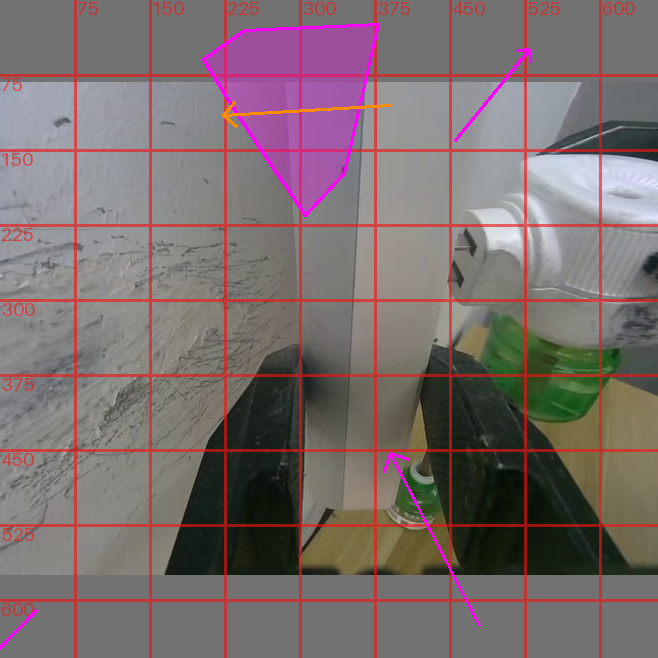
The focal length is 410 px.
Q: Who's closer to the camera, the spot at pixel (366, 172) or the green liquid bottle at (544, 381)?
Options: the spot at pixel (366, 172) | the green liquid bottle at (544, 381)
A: the spot at pixel (366, 172)
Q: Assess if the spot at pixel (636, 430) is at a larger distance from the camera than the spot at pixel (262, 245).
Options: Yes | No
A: Yes
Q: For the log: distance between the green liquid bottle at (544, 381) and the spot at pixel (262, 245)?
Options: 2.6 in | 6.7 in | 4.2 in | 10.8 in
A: 4.2 in
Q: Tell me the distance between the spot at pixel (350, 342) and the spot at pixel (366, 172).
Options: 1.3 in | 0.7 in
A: 1.3 in
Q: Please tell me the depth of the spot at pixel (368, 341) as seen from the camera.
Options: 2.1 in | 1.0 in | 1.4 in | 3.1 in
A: 3.1 in
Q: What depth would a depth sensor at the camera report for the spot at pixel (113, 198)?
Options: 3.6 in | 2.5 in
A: 3.6 in
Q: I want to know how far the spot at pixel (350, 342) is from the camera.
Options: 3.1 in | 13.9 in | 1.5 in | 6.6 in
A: 3.1 in
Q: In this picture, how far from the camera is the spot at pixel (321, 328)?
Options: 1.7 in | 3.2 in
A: 3.2 in
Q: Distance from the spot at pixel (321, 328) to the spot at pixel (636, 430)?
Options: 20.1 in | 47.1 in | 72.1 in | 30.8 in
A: 20.1 in
